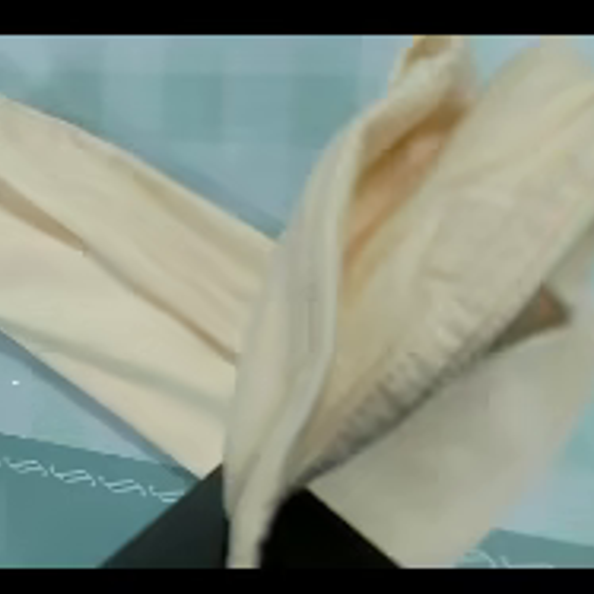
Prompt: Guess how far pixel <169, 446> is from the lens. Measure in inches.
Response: 17.1in

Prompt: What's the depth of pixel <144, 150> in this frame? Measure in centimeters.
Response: 44.1cm

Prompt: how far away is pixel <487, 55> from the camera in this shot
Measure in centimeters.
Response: 39.8cm

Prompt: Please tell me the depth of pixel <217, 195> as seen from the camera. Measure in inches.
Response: 17.0in

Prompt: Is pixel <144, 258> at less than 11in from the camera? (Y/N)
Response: N

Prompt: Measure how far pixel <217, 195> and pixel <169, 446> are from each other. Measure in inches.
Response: 6.1in

